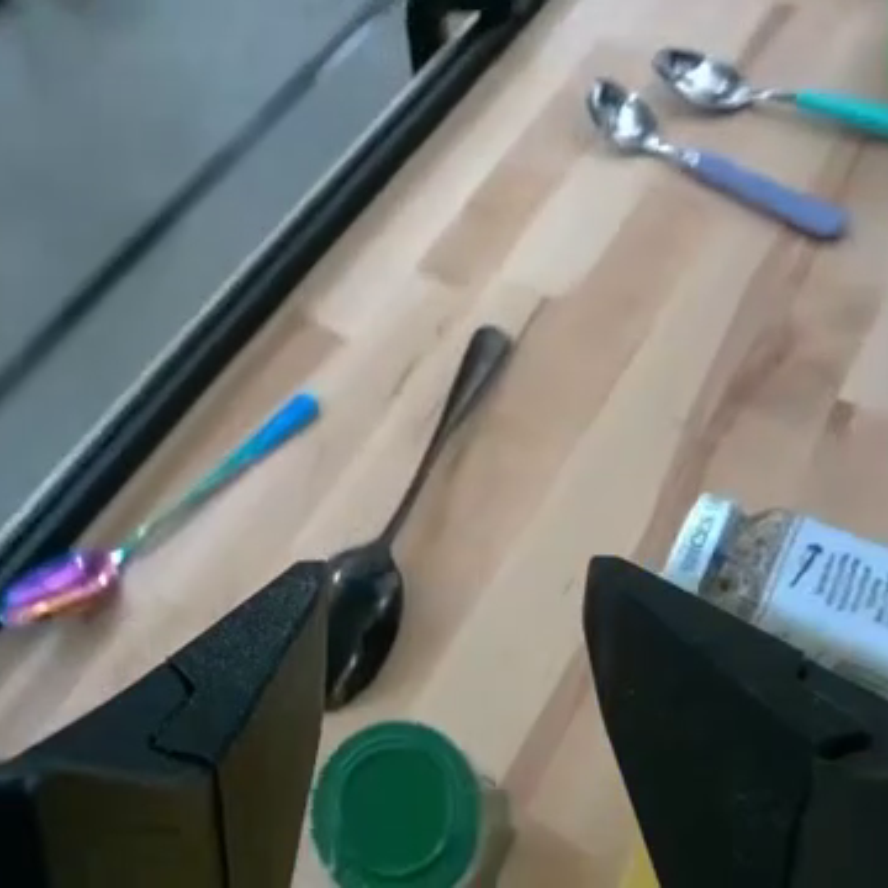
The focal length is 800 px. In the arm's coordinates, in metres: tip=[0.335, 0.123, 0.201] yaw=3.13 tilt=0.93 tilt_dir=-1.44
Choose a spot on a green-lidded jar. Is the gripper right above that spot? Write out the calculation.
Green-lidded jar: at (398, 795)
Spot straight below the gripper: (525, 820)
Gap right in the picture ≈ -0.029 m
Gap up in the picture ≈ -0.006 m (measured parallel to the ground, though from here the point appears above the landing spot)
Picture right, in the arm's axes = (cos(yaw), sin(yaw)) = (cos(3.13), sin(3.13)) = (-1.000, 0.012)
Picture up, in the arm's axes = (-sin(yaw), cos(yaw)) = (-0.012, -1.000)
Move = gap right × picture right + gap up × picture up = -0.029 × (-1.000, 0.012) + (-0.006) × (-0.012, -1.000) = (0.029, 0.006) m
Target = tip + move = (0.335, 0.123) + (0.029, 0.006) = (0.364, 0.129) m
Length of the move = √(0.029² + 0.006²) = 0.030 m
Lined up (within 0.02 m)? 0.030 ≥ 0.02, so no
